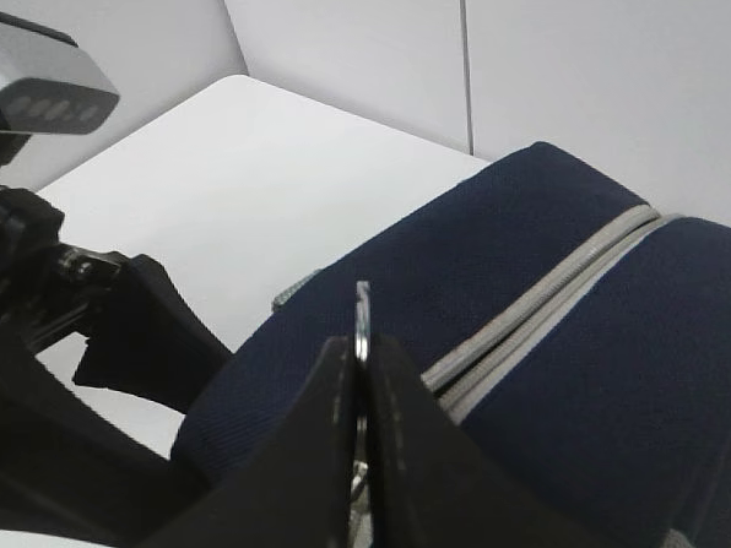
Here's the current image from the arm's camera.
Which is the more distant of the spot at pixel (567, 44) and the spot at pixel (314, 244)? spot at pixel (314, 244)
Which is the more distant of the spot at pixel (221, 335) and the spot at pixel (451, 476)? spot at pixel (221, 335)
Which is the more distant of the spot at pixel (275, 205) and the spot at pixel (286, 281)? spot at pixel (275, 205)
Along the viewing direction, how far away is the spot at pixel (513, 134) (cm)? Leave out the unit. 57.5
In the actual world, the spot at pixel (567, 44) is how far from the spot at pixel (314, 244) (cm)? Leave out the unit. 27.6
